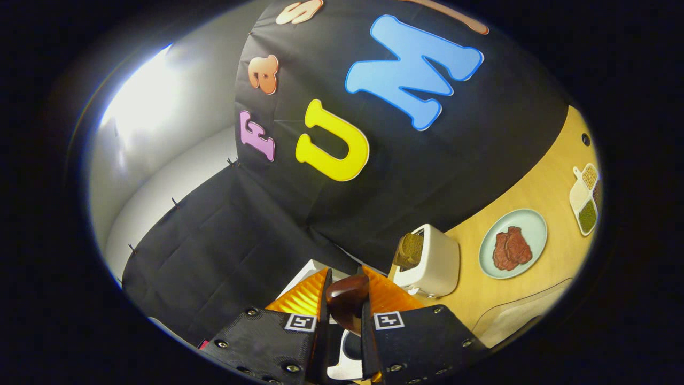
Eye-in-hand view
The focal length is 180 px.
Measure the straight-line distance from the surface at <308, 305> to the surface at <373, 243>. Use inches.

around 32.1in

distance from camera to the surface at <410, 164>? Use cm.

around 50.6cm

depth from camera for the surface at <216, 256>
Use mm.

around 835mm

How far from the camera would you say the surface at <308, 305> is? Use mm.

around 81mm

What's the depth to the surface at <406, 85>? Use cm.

around 33.6cm

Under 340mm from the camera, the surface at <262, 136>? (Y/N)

N

